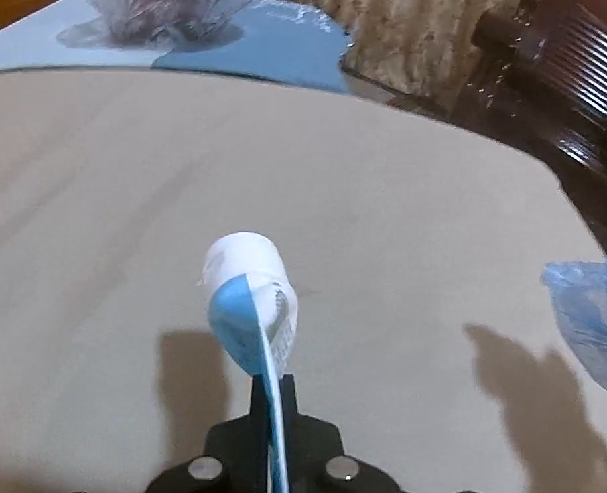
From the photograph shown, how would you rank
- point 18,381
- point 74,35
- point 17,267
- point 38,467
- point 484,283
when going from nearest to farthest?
point 38,467 < point 18,381 < point 17,267 < point 484,283 < point 74,35

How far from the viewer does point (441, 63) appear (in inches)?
74.09

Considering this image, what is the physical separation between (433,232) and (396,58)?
200.4 cm

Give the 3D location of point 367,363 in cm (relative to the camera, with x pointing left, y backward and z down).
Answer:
(-3.1, -18.9, 5.5)

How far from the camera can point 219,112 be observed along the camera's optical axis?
34.0cm

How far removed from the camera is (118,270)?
0.195 m

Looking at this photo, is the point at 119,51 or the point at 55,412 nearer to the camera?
the point at 55,412

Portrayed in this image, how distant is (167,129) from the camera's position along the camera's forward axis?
30.4 cm

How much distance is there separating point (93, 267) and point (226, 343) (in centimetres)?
11.5

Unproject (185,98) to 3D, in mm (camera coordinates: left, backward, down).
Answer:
(105, -349, -137)

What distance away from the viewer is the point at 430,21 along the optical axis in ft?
5.847

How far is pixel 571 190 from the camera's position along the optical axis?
1088 mm

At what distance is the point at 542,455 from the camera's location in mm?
167

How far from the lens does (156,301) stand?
0.613ft

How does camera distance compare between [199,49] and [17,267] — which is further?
[199,49]

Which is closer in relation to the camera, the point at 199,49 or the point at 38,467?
the point at 38,467

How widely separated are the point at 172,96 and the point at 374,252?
23.8 cm

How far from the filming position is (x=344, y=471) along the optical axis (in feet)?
0.244

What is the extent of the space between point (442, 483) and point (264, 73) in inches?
16.42

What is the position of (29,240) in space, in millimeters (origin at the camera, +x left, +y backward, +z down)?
(153, -195, -7)

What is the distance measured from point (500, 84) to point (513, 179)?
0.965 meters

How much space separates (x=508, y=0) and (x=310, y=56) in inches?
64.04

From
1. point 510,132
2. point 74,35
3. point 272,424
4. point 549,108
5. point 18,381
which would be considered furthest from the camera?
point 549,108
